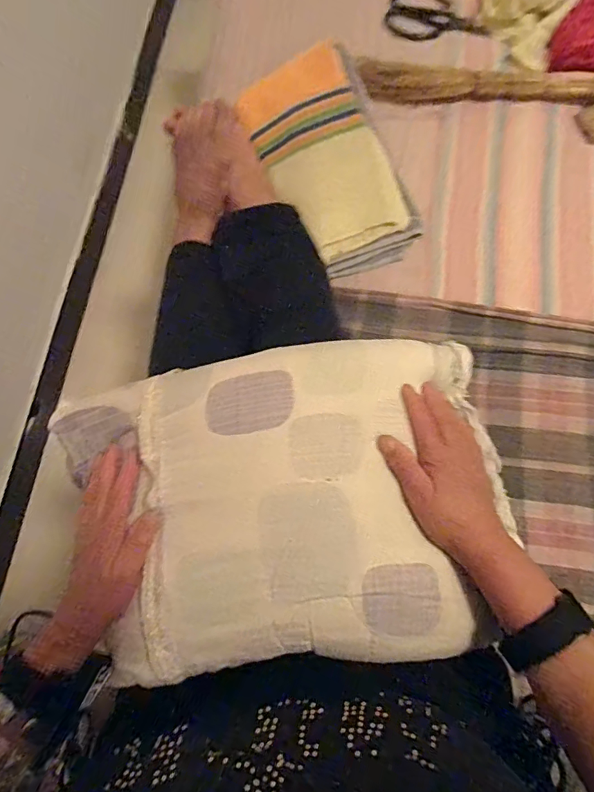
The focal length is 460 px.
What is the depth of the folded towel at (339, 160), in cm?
66.6
